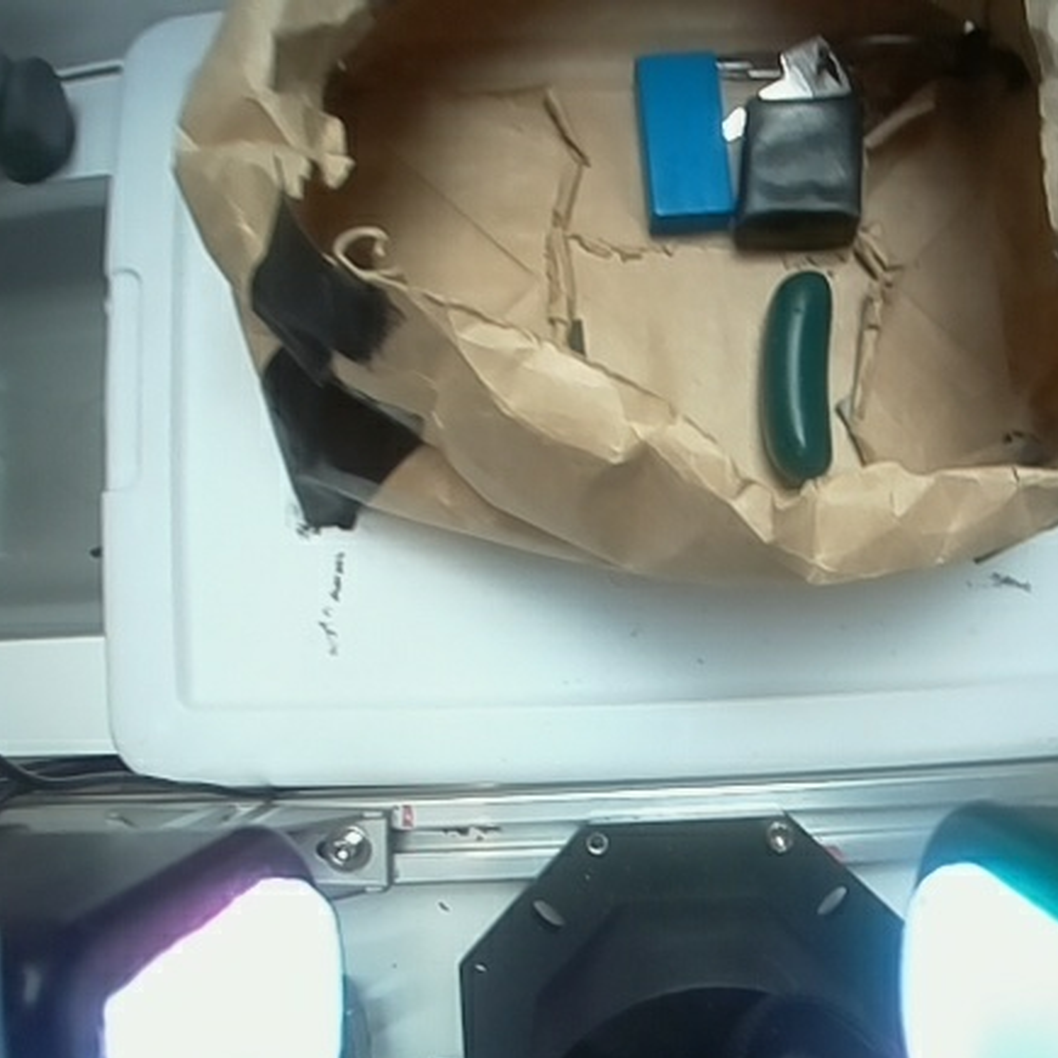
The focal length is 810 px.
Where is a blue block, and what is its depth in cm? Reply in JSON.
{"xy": [679, 137], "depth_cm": 28.1}
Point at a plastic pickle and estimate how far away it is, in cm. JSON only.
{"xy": [801, 375], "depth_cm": 27.4}
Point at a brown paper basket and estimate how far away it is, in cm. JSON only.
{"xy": [584, 441], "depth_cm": 18.9}
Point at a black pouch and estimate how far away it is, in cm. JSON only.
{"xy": [801, 178], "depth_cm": 27.0}
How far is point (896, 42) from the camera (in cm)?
28.1
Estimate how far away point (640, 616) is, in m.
0.288
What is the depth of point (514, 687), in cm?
28.8
